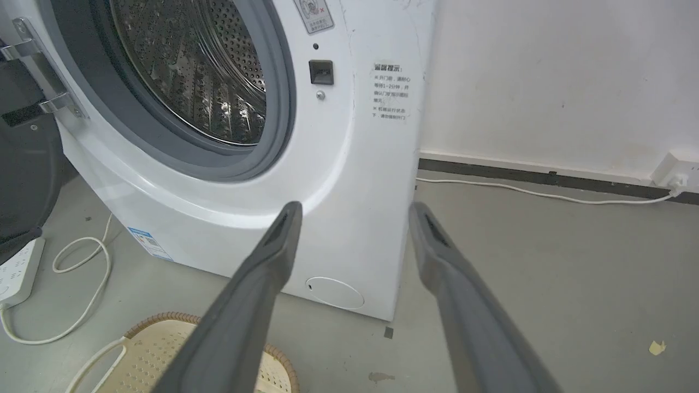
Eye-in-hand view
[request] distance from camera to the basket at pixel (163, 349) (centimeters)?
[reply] 44.3 centimeters
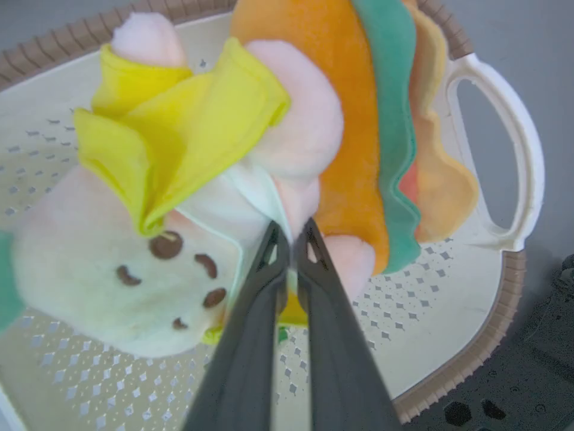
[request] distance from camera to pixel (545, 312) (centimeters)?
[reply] 34.2 centimeters
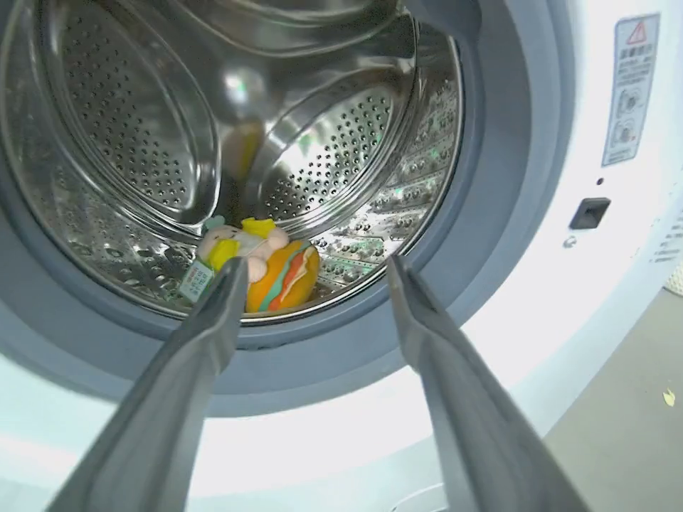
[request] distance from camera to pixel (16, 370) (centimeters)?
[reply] 19.0 centimeters
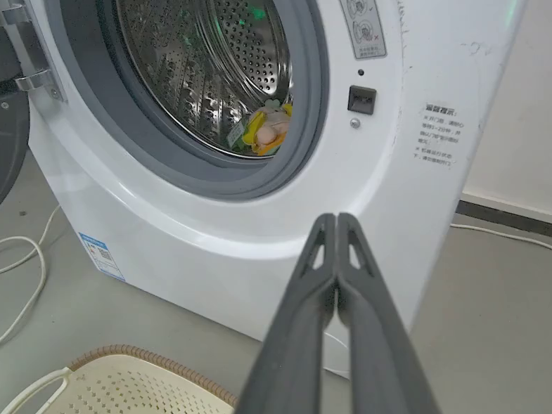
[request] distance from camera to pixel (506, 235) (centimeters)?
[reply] 77.4 centimeters
